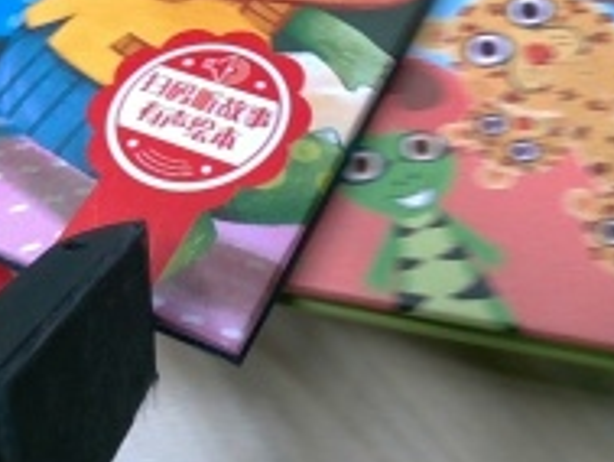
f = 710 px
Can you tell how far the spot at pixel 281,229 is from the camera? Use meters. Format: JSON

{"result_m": 0.113}

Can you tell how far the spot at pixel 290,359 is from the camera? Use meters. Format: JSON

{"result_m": 0.137}

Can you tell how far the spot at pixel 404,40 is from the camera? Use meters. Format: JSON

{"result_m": 0.129}

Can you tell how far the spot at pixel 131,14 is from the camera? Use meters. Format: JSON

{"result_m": 0.126}

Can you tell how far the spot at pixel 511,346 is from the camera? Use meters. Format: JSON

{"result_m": 0.105}

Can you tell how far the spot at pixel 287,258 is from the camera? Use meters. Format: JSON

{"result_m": 0.110}

